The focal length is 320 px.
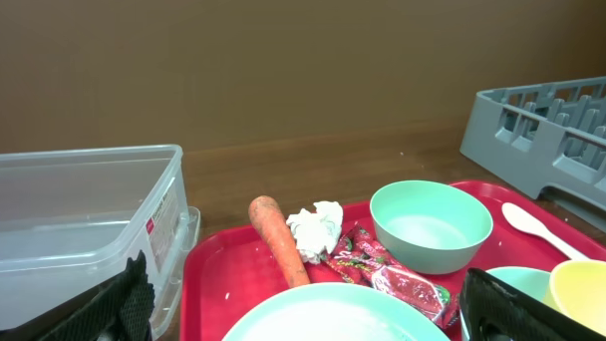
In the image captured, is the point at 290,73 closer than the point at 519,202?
No

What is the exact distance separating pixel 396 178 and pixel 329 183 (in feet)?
0.334

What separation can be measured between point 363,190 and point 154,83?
14.94 inches

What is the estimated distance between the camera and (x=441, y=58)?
638 millimetres

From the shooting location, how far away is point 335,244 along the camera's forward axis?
34.0 centimetres

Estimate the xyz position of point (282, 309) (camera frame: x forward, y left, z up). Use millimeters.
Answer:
(275, 17, -119)

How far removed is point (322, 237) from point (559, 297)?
0.197 m

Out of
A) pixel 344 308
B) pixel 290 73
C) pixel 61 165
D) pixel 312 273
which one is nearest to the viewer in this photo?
pixel 344 308

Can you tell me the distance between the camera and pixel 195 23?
50.9cm

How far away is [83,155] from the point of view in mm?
362

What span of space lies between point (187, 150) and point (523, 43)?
2.357 ft

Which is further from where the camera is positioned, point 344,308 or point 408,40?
point 408,40

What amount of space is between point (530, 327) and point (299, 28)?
0.559 metres

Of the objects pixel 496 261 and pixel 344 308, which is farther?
pixel 496 261

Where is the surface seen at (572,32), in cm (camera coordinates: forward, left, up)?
(68.7, -58.5, 30.0)

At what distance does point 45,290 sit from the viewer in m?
0.226

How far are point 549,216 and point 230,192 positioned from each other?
40.5cm

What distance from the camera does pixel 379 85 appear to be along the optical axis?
2.074ft

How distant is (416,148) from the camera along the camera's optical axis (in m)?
0.579

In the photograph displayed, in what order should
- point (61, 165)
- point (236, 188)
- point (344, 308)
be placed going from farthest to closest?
point (236, 188), point (61, 165), point (344, 308)

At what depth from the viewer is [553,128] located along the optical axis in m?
0.387

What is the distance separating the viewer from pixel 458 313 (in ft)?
0.868

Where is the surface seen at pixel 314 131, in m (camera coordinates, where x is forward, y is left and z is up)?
(0.642, -0.023, 0.078)
